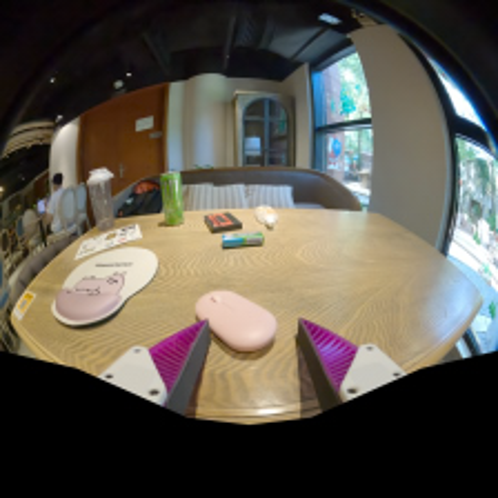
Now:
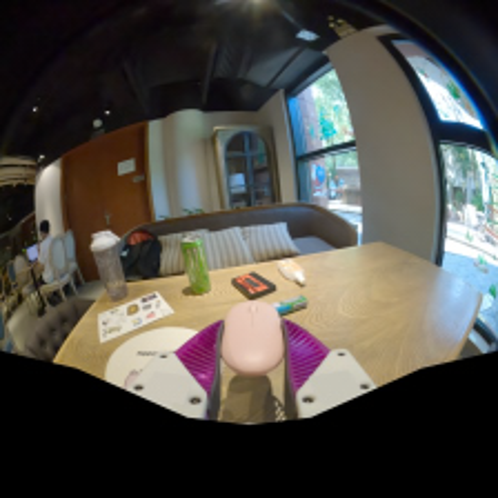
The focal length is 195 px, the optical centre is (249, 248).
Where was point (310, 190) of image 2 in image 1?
[325, 161]
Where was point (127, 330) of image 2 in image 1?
[99, 249]
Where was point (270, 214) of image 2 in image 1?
[276, 176]
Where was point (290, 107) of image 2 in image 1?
[313, 81]
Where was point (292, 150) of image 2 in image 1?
[311, 121]
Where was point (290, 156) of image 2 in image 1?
[308, 127]
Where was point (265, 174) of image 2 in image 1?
[284, 141]
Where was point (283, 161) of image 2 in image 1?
[301, 130]
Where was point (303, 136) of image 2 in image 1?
[324, 109]
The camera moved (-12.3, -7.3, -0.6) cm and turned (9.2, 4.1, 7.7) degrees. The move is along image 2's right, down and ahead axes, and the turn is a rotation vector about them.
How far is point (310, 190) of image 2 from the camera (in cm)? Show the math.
Match in image 1: (325, 161)
Lens distortion: too large to triangulate
Estimated depth ≈ 230.3 cm
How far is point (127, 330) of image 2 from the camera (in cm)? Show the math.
Match in image 1: (99, 249)
Lens distortion: too large to triangulate
Estimated depth ≈ 35.8 cm
